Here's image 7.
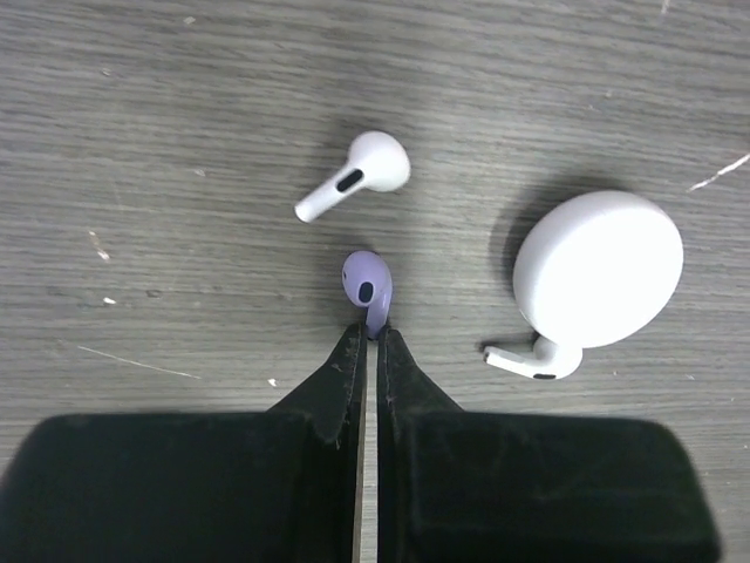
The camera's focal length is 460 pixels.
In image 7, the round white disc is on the right.
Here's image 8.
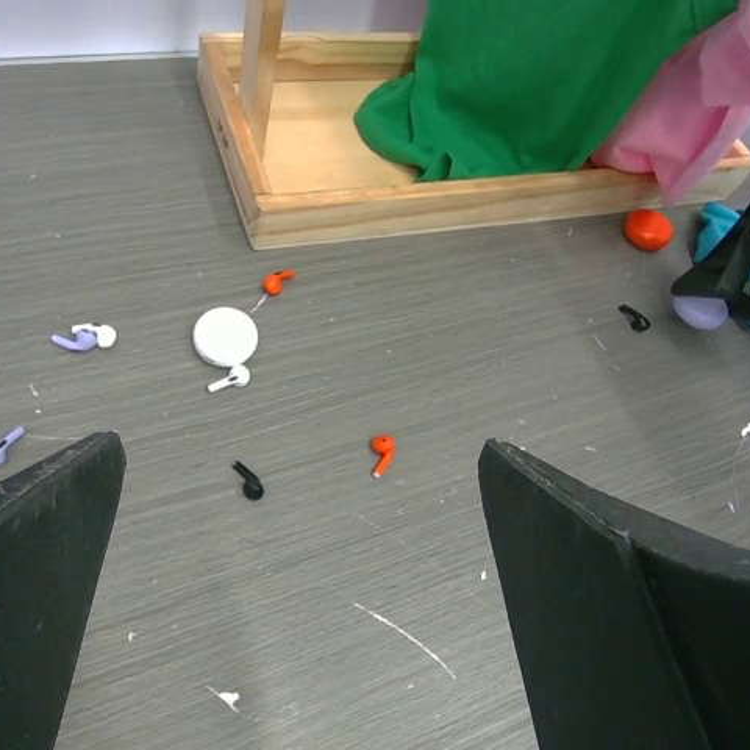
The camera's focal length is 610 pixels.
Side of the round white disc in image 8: left.
